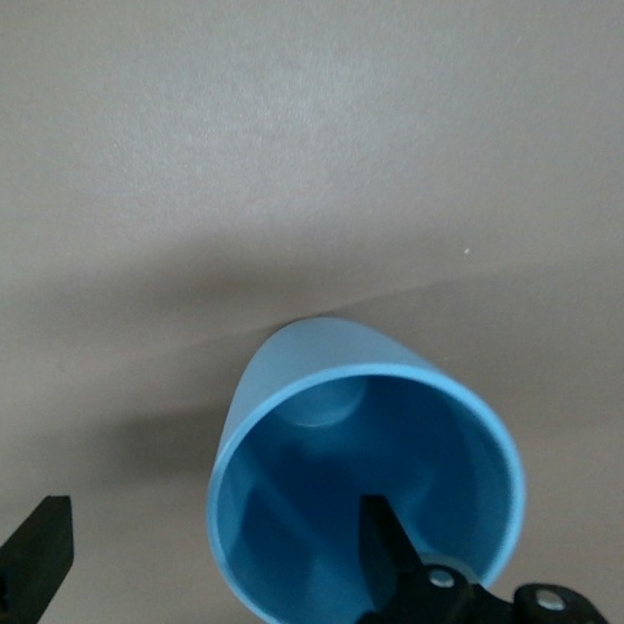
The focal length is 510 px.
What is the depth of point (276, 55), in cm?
19.1
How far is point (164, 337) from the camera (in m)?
0.219
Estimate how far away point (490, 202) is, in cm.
20.4
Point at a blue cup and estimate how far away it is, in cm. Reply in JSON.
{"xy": [341, 416], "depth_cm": 22.6}
